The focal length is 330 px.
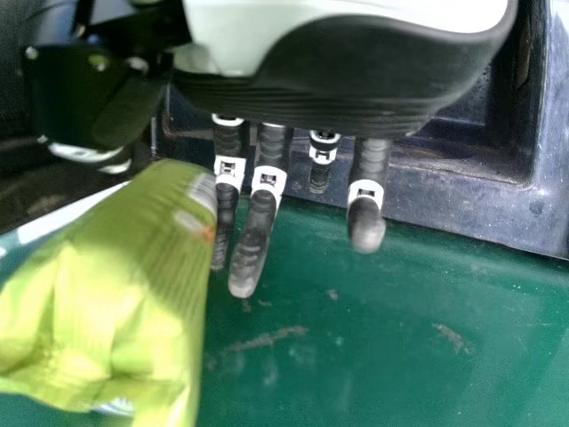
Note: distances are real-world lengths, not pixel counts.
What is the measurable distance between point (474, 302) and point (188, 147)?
28.5cm

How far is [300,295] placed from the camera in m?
0.155

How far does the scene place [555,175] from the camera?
0.158 metres

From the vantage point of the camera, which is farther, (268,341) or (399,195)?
(399,195)

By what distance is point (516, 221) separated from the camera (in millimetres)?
178

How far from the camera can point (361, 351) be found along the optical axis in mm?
115

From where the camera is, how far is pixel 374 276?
0.576 feet

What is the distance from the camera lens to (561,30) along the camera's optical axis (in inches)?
5.31

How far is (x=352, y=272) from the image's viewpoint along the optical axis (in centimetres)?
17.9

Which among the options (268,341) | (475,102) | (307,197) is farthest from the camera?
(475,102)

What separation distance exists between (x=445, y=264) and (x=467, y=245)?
0.028 metres

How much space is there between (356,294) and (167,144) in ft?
0.862

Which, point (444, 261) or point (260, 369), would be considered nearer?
point (260, 369)

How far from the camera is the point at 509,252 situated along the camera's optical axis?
0.183m

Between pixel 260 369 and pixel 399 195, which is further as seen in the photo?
pixel 399 195

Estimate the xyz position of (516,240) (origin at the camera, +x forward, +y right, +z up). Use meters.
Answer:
(0.180, 0.142, -0.031)

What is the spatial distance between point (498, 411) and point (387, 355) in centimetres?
4.8

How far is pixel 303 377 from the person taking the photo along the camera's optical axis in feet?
0.332

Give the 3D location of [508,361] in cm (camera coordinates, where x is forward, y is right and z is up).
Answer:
(10.1, 8.4, -6.7)

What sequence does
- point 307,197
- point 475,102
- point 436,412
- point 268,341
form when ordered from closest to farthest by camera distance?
point 436,412, point 268,341, point 307,197, point 475,102

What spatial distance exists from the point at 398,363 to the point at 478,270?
0.102 m

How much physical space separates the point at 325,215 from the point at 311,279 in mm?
89

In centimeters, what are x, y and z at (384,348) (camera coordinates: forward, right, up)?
(11.6, 3.5, -6.1)
